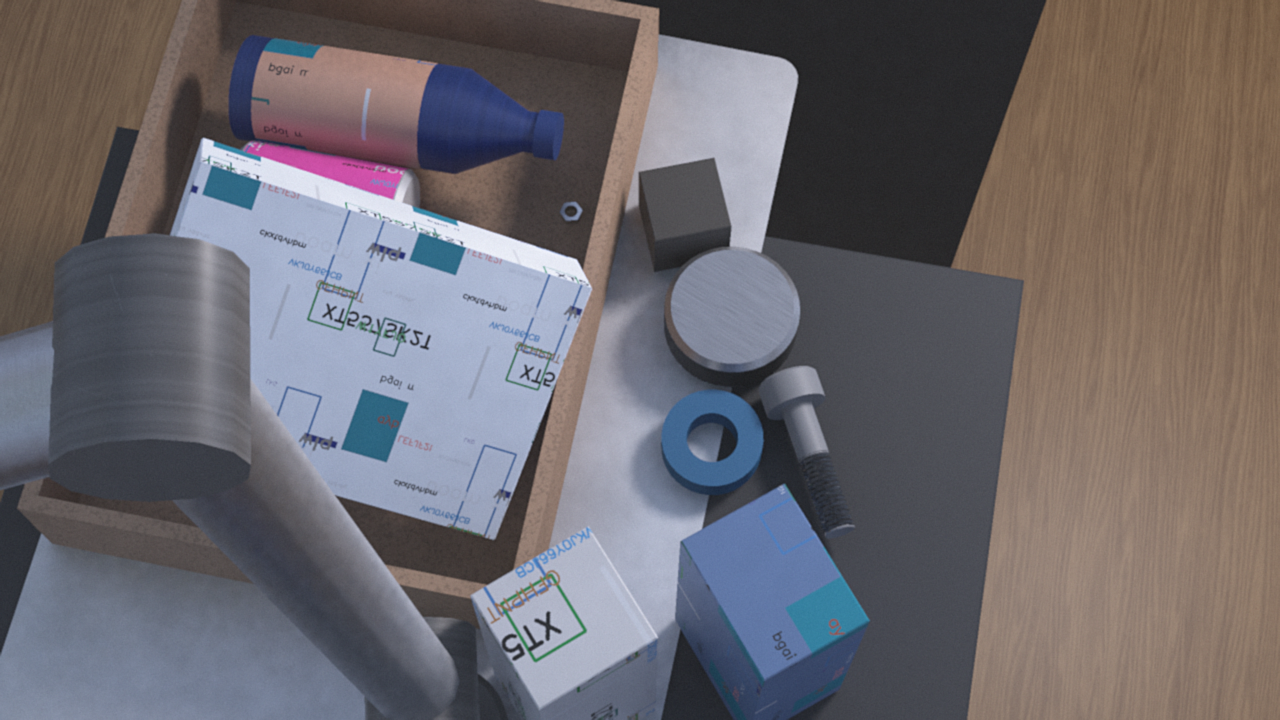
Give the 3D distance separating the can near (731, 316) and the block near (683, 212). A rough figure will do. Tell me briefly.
Roughly 7 cm in a straight line.
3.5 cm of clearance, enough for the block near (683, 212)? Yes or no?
No.
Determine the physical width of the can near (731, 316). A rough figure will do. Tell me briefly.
8 cm or so.
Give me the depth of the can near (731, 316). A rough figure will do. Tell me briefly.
About 127 cm from the camera.
